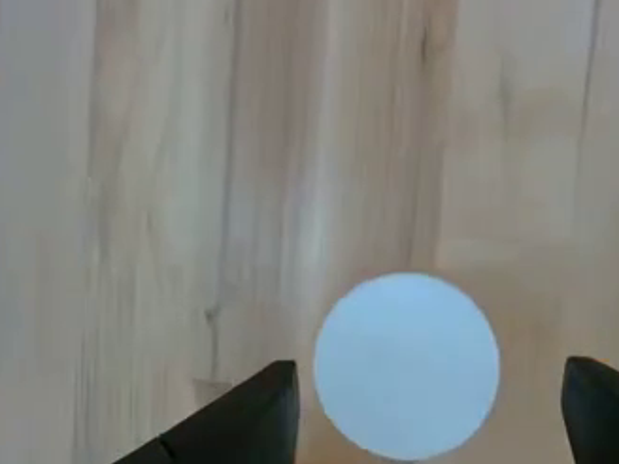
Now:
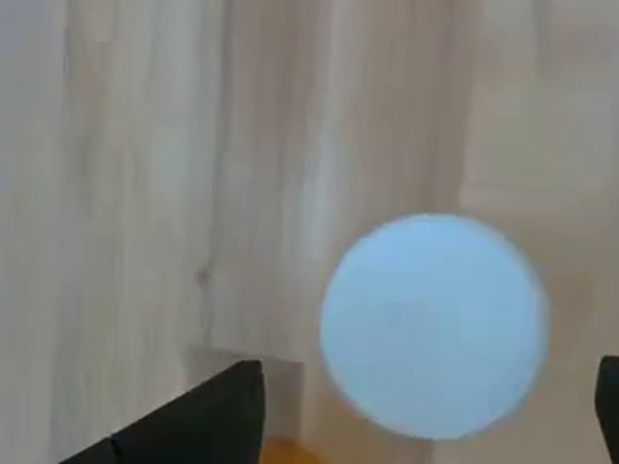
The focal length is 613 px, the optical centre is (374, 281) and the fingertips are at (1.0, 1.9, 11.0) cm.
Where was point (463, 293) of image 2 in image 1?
[432, 340]
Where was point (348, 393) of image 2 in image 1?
[336, 423]
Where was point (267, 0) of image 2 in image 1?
[266, 81]
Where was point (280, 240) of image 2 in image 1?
[279, 285]
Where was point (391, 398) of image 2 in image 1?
[372, 427]
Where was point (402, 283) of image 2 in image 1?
[382, 332]
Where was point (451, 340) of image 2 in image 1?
[422, 378]
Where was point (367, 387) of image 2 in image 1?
[353, 418]
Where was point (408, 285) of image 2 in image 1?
[387, 333]
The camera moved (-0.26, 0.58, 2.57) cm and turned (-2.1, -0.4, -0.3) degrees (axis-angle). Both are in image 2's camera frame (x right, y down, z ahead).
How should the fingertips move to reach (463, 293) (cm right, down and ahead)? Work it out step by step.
In image 1: (432, 340)
Lens distortion: small
Without the rotation = (432, 340) rotated by (2.1, 0.4, 0.3) degrees = (436, 318)
Parallax in x = 436 − 463 = -27 px
Pixels from centre = 436 − 374 = 62 px
Depth = (focal length × move right − pixels from centre × move ahead) ÷ parallax = (613 × (-0.26) − 62 × 2.57) ÷ (-27) = (-159.38 − 159.34) ÷ (-27) = -318.72 ÷ (-27) = 11.8 cm
Right of the camera = (x − centre x) × depth ÷ focal length = (463 − 374) × 11.8 ÷ 613 = 1.7 cm
Down from the camera = (y − centre y) × depth ÷ focal length = (293 − 281) × 11.8 ÷ 613 = 0.2 cm
From the fingertips = (right, down, depth) − fingertips = (1.7, 0.2, 11.8) − (1.0, 1.9, 11.0) = (0.7, -1.7, 0.8) cm
Would closing now pinch that exact spot? maybe
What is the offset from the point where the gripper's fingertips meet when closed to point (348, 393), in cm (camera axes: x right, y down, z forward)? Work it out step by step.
In image 1: (336, 423)
Lens distortion: small
Without the rotation = (336, 423) rotated by (2.1, 0.4, 0.3) degrees = (340, 399)
Parallax in x = 340 − 348 = -8 px, too small to triangulate
Estimated depth ≈ 12.2 cm
Right of the camera = (x − centre x) × depth ÷ focal length = (348 − 374) × 12.2 ÷ 613 = -0.5 cm
Down from the camera = (y − centre y) × depth ÷ focal length = (393 − 281) × 12.2 ÷ 613 = 2.2 cm
From the fingertips = (right, down, depth) − fingertips = (-0.5, 2.2, 12.2) − (1.0, 1.9, 11.0) = (-1.5, 0.3, 1.2) cm
Would closing now pinch that exact spot? maybe
